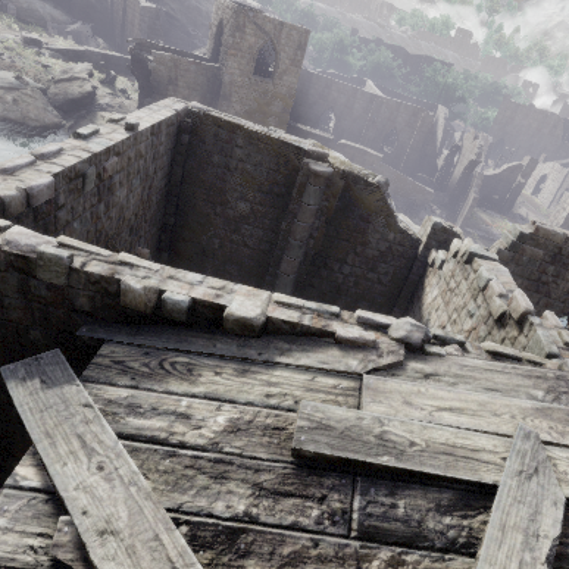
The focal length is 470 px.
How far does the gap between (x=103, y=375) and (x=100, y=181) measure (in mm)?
5697

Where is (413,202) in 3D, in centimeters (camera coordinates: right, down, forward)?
(1296, -816, 4500)

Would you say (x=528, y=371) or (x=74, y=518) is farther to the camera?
(x=528, y=371)

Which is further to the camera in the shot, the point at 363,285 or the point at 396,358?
the point at 363,285

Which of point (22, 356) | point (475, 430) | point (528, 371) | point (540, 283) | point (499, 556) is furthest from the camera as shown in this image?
point (540, 283)

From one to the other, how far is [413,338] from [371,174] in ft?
32.7

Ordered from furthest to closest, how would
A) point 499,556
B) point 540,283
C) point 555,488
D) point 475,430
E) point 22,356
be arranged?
point 540,283, point 22,356, point 475,430, point 555,488, point 499,556

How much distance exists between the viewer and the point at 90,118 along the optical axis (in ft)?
119

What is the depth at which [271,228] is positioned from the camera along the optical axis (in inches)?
645

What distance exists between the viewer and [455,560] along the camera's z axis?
175 inches

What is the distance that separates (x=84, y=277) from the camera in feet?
21.7

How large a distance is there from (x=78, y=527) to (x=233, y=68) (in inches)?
1425

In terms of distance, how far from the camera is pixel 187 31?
200ft

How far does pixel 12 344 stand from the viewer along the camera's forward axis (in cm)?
734

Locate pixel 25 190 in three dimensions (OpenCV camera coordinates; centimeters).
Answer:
(-408, -153, 809)

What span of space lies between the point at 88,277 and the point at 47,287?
0.61 metres

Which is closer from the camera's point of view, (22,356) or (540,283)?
(22,356)

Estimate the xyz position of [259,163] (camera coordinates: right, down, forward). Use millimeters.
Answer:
(-712, -3921, 15338)

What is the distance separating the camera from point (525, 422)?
5627 millimetres

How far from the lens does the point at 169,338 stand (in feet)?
21.9

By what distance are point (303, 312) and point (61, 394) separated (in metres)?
3.16

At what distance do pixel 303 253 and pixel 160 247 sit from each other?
500 centimetres

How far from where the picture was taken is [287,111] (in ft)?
128
